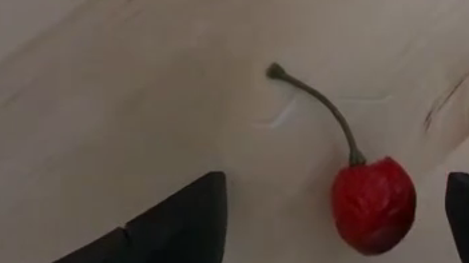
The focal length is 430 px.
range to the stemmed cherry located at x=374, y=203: 10 centimeters
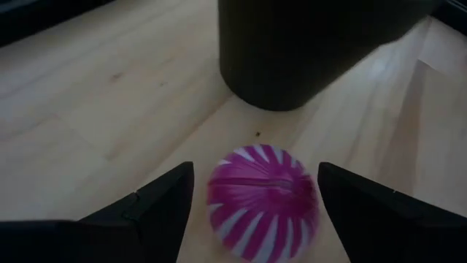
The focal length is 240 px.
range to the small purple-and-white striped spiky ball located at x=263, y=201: 10 centimeters
